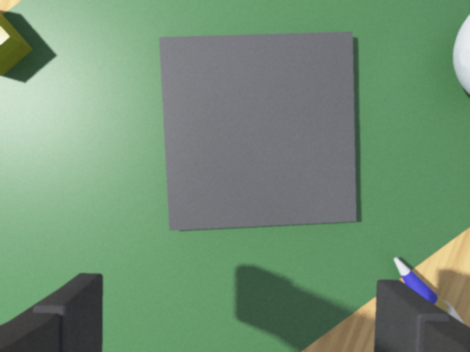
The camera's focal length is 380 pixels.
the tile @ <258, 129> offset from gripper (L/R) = Right 0.01m
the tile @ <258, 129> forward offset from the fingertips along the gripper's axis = 0.07m
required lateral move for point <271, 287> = Right
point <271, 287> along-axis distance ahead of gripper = 0.08m
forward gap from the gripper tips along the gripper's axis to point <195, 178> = 0.07m
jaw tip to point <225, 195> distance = 0.07m
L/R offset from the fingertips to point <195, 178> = Left 0.02m
